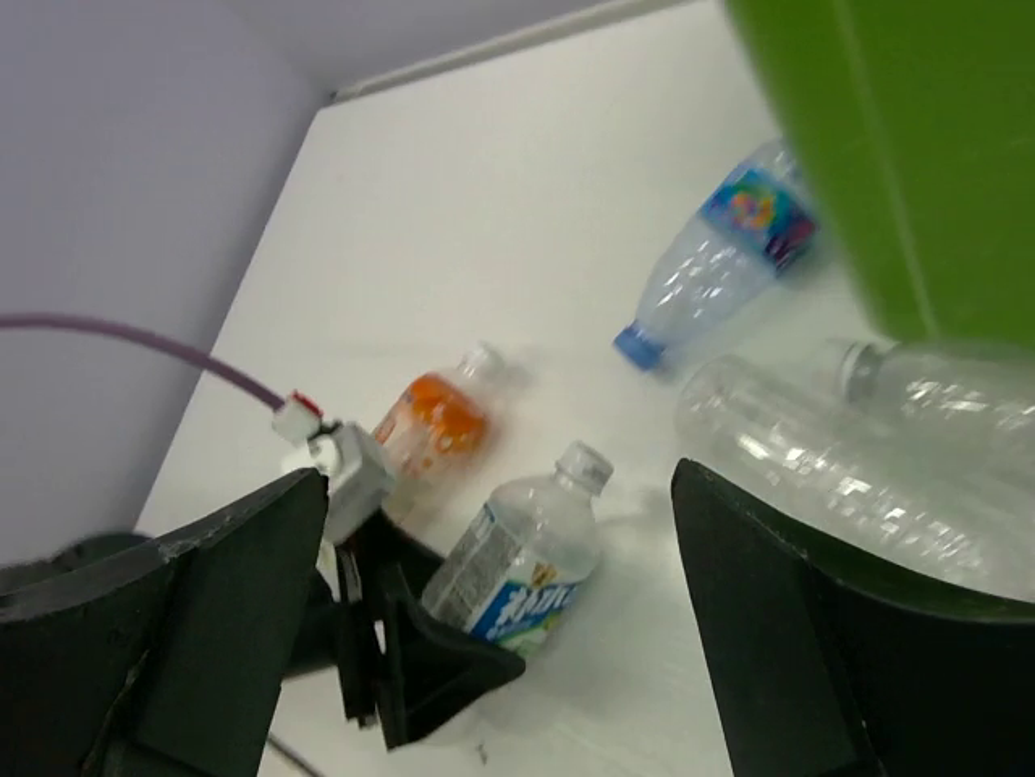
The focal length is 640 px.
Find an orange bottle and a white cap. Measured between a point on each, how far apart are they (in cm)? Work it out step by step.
Orange bottle: pixel (432, 429), depth ≈ 47.2 cm
White cap: pixel (584, 465), depth ≈ 37.4 cm
Difference across the image ≈ 10.3 cm
Depth difference = 47.2 - 37.4 = 9.8 cm
Total distance = sqrt(difference across the image^2 + depth difference^2) = sqrt(10.3^2 + 9.8^2) = 14.2 cm
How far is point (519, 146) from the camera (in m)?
0.620
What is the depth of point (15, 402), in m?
0.691
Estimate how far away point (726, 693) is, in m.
0.112
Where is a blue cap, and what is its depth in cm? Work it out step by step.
Position in the image: (634, 343)
Edge pixels: (623, 330), (658, 364)
Size in the image = sqrt((658 - 623)^2 + (364 - 330)^2) = 49 px
Physical size ≈ 3.2 cm
Depth = focal length * physical size / size in the image = 640 * 3.2 / 49 = 41.8 cm
